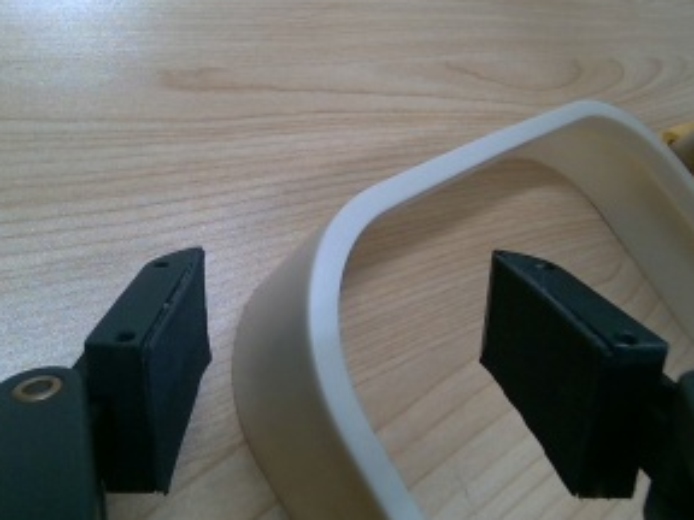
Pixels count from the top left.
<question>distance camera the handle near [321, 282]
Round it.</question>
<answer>Roughly 4 inches</answer>
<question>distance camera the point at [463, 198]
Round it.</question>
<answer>Roughly 7 inches</answer>
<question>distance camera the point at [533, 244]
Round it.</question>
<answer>Roughly 7 inches</answer>
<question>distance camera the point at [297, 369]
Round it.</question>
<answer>Roughly 3 inches</answer>
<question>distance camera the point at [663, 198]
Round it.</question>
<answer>Roughly 8 inches</answer>
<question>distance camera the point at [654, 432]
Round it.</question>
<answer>Roughly 3 inches</answer>
